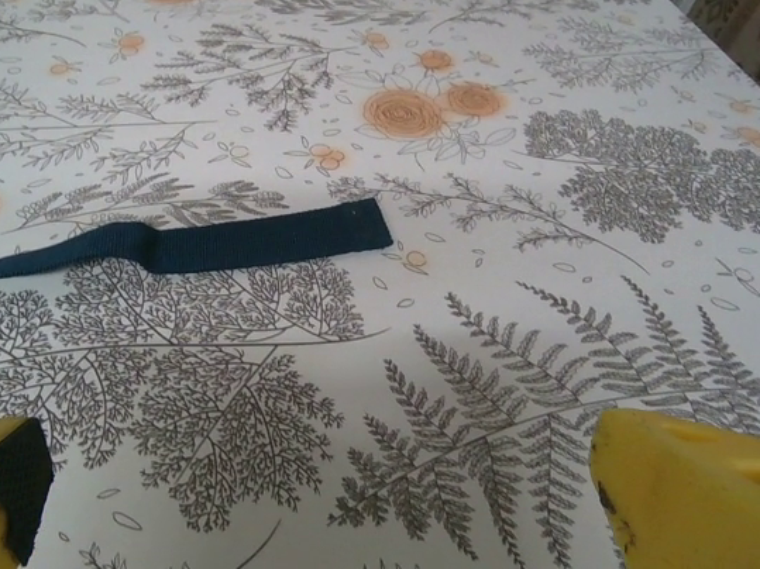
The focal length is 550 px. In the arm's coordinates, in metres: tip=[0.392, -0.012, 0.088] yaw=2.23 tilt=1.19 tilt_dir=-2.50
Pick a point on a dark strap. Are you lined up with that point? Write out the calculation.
Dark strap: pixel (347, 227)
Where the gripper would land if it went straight down: (306, 550)
Gap right in the picture: about 0.017 m
Gap up in the picture: about 0.115 m
Picture right, in the arm's axes = (cos(yaw), sin(yaw)) = (cos(2.23), sin(2.23)) = (-0.612, 0.790)
Picture up, in the arm's axes = (-sin(yaw), cos(yaw)) = (-0.790, -0.612)
Move = gap right * picture right + gap up * picture up = 0.017 * (-0.612, 0.790) + 0.115 * (-0.790, -0.612) = (-0.101, -0.057) m
New position = tip + move = (0.392, -0.012) + (-0.101, -0.057) = (0.291, -0.069) m
Length of the move = sqrt((-0.101)^2 + (-0.057)^2) = 0.116 m
Lined up (within 0.02 m)? 0.116 >= 0.02, so no
